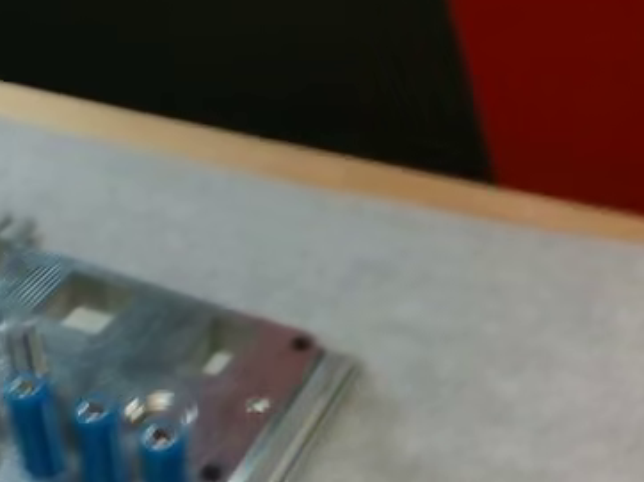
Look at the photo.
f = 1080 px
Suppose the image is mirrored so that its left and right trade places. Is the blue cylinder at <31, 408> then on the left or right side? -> right
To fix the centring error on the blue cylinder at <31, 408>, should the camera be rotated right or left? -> left
